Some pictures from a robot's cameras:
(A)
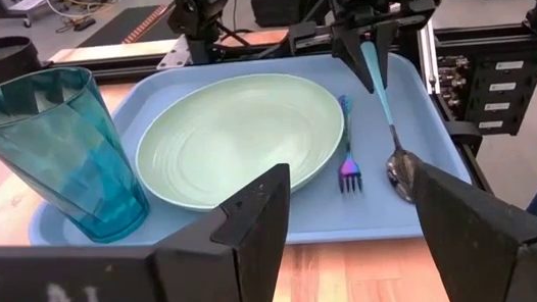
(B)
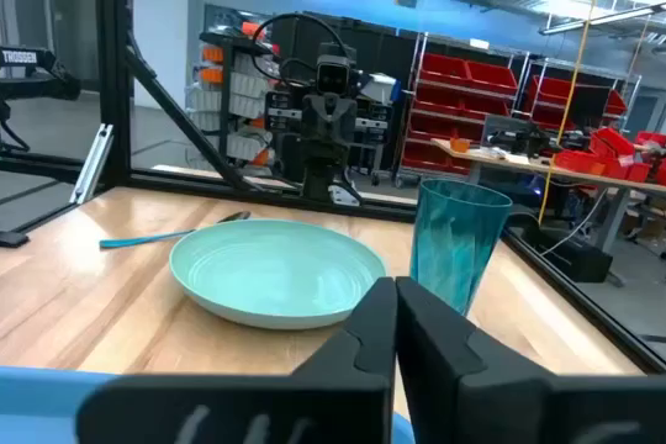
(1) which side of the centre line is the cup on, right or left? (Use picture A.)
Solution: Left.
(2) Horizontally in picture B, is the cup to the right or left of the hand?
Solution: Right.
